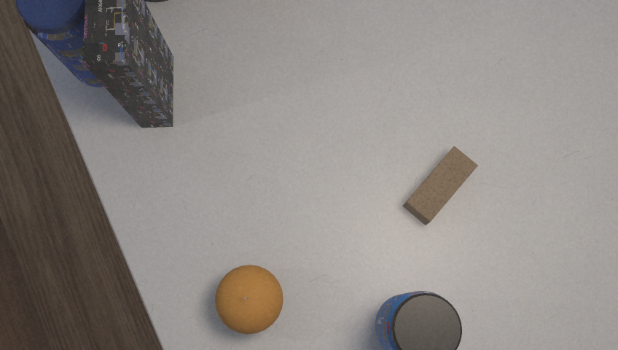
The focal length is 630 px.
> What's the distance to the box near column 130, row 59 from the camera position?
approx. 21.2 in
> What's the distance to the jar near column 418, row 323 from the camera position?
approx. 21.4 in
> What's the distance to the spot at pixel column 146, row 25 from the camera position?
approx. 23.7 in
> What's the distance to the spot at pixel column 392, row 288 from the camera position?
approx. 26.4 in
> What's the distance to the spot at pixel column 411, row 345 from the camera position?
approx. 21.3 in
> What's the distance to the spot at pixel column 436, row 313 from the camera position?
approx. 21.5 in
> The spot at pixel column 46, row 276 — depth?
approx. 51.8 in
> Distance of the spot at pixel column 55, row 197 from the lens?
approx. 53.2 in
